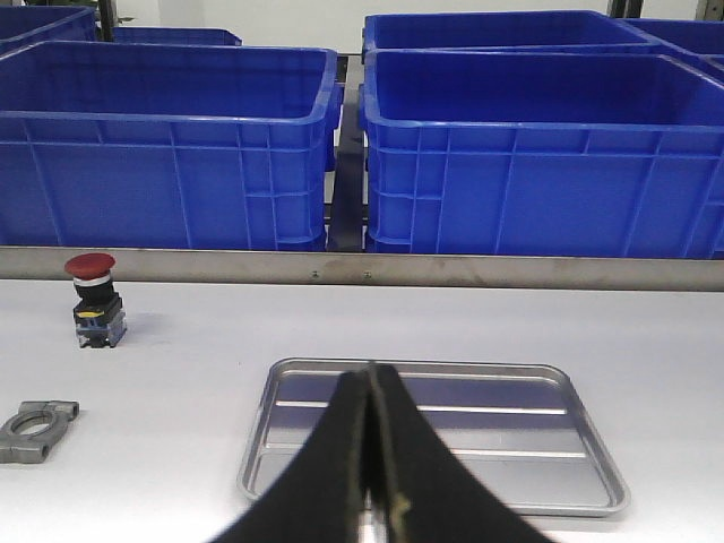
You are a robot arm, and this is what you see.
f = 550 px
* **3D dist the surface at 380,284 to the tray at 475,396 (cm):** 20
* **the surface at 660,207 depth (from camera) (cm):** 55
* **distance from the surface at 68,458 to the surface at 149,451 (cm):** 5
